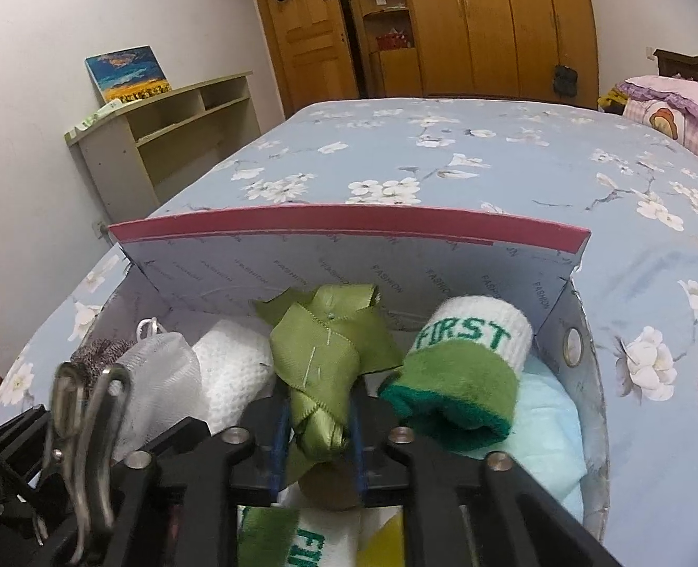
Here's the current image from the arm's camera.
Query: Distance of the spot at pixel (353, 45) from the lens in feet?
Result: 8.0 feet
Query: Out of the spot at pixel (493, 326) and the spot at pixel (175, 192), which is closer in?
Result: the spot at pixel (493, 326)
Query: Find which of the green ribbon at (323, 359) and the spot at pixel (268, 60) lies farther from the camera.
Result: the spot at pixel (268, 60)
